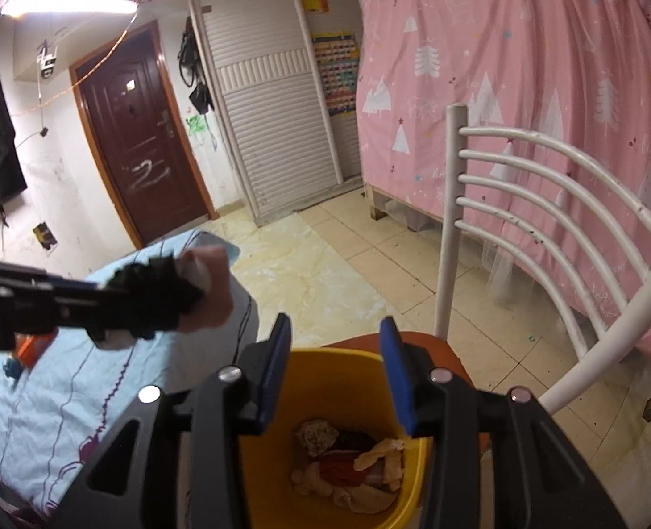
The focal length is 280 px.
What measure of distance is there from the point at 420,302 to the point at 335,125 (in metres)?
1.529

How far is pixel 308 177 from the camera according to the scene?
204.9 centimetres

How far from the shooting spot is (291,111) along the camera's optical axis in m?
1.735

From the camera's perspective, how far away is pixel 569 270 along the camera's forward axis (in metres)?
0.191

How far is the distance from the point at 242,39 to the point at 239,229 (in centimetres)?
147.9

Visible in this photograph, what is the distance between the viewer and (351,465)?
323 mm

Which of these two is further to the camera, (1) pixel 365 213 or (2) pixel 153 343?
(1) pixel 365 213

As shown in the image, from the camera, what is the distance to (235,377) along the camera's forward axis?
0.076m

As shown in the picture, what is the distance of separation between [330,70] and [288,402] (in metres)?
2.156

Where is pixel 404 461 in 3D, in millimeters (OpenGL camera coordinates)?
(110, -281, -305)

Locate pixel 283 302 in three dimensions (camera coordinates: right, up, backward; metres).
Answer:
(-0.208, -0.188, -1.347)

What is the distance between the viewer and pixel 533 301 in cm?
91.2

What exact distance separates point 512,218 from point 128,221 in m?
2.775

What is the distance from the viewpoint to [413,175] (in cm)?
123.3

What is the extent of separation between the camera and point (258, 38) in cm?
135.4

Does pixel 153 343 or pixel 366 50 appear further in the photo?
pixel 366 50

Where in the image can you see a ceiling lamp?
(69,5)

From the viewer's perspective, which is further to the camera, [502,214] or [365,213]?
[365,213]
